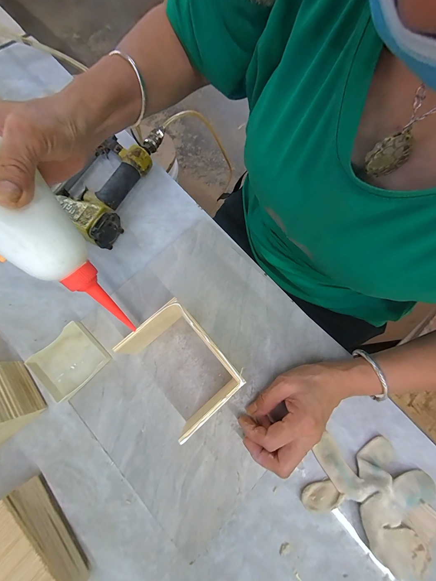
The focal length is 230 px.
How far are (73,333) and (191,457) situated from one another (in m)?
0.220

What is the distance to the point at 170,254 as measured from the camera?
35.3cm

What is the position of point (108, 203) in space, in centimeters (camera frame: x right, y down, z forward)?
(-16.4, -12.9, 34.6)

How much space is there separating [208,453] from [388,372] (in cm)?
22.4

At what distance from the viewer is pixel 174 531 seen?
0.257 metres

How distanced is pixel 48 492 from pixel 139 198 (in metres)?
0.414

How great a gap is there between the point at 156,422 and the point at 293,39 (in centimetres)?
40.0

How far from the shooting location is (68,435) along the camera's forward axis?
0.287 metres

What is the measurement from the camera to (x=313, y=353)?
1.025 ft

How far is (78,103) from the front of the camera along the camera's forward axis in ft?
0.648

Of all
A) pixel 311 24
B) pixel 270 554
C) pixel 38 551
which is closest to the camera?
pixel 311 24

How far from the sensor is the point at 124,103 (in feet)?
0.773

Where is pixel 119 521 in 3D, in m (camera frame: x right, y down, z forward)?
(-0.114, 0.267, 0.266)

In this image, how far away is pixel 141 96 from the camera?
246 millimetres

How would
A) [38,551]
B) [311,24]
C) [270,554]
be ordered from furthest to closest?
[270,554]
[38,551]
[311,24]

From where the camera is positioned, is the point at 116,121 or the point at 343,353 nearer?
the point at 116,121

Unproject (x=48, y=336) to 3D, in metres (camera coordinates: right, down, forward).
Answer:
(-0.238, 0.064, 0.325)

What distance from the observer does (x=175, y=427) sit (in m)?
0.286

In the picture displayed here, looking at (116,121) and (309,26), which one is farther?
(116,121)

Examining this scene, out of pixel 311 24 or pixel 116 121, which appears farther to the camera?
pixel 116 121

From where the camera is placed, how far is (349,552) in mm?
261

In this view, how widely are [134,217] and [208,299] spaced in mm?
186

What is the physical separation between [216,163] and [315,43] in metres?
1.211
